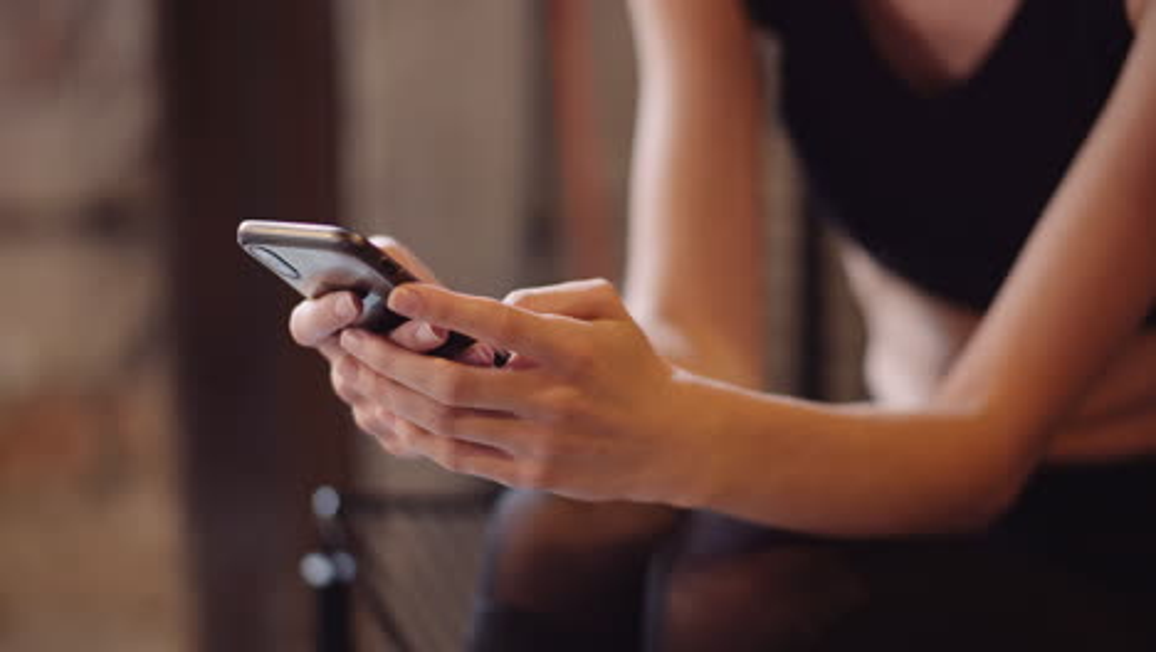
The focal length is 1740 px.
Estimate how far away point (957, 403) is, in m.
0.92
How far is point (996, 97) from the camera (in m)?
1.03
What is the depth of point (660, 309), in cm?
108.4
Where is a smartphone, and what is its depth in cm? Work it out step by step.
Pixel: (339, 270)
Endpoints: (243, 223), (507, 359)
Size in the image = sqrt((507 - 243)^2 + (359 - 223)^2) = 297 px
Actual size: about 13.0 cm
Depth = focal length * actual size / size in the image = 1740 * 13.0 / 297 = 76.2 cm
